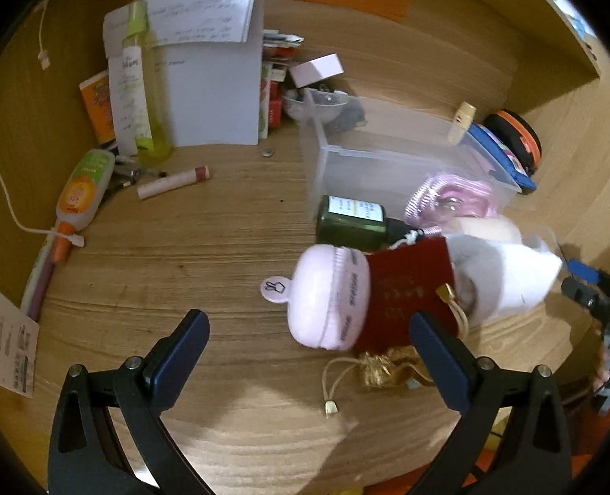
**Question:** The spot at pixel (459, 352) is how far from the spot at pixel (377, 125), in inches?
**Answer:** 12.3 in

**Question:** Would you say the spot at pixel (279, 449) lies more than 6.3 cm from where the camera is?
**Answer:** Yes

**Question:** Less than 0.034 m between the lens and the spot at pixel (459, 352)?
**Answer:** No

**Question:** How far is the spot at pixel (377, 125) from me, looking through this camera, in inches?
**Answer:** 11.7 in

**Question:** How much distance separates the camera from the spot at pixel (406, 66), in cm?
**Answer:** 31.9 cm

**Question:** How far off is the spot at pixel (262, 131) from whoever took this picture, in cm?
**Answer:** 30.1 cm

